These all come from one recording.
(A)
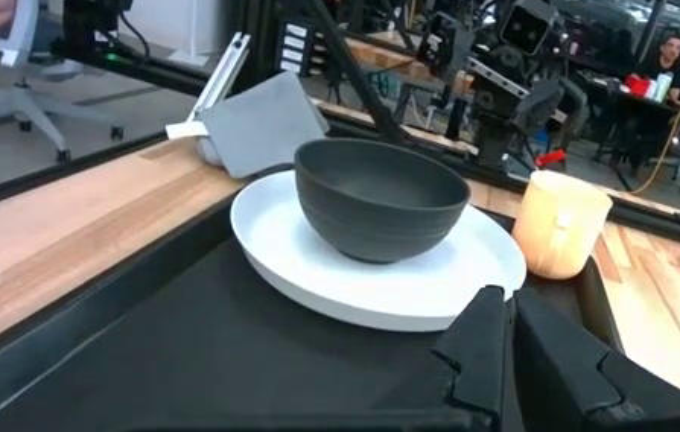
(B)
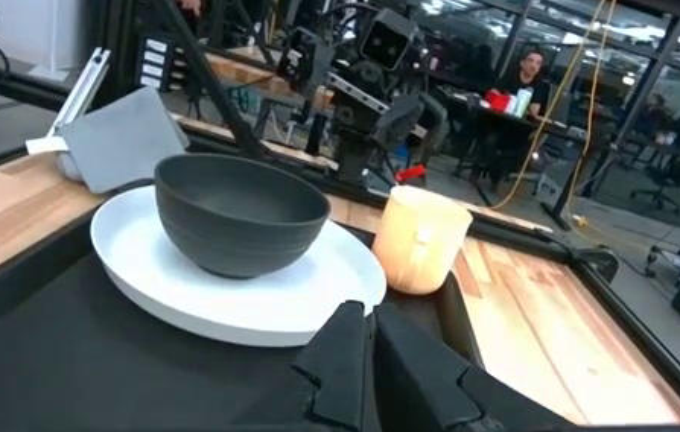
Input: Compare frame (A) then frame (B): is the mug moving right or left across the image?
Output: left
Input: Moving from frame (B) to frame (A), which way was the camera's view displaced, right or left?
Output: left
